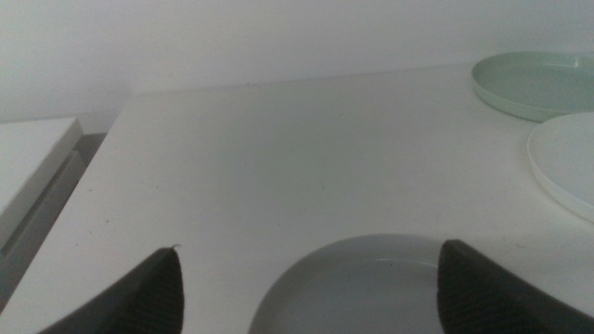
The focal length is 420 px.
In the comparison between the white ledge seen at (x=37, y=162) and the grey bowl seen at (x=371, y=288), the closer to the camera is the grey bowl.
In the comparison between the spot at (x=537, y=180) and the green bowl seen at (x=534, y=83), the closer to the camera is the spot at (x=537, y=180).
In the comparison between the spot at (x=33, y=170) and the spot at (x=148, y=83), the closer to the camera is the spot at (x=33, y=170).
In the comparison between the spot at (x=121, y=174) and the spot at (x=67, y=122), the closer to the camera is the spot at (x=121, y=174).
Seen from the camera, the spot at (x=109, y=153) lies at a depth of 48 centimetres.
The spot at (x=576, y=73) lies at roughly 55 centimetres from the camera.
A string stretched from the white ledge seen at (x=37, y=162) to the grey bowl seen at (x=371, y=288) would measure 40 centimetres.
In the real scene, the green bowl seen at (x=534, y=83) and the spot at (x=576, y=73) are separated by 7 centimetres, point to point.
